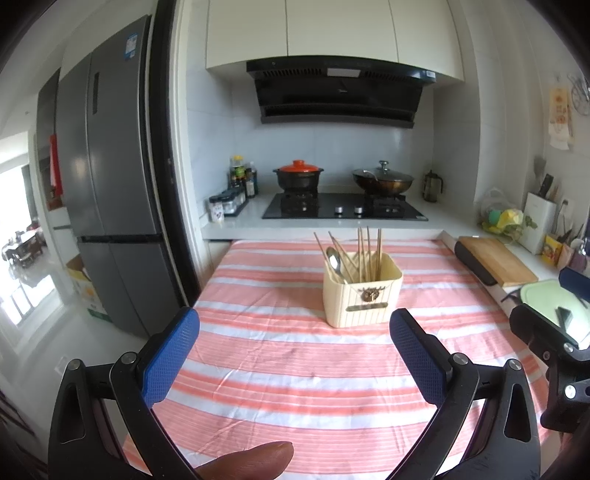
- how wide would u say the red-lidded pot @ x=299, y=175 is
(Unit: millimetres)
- 198 millimetres or so.
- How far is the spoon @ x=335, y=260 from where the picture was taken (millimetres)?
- It's 517 millimetres away.
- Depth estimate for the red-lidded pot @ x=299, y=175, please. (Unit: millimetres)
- 1006 millimetres, roughly.
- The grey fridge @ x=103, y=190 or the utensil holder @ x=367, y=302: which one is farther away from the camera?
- Farther: the grey fridge
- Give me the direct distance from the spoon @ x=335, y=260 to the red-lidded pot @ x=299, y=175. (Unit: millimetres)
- They're about 605 millimetres apart.
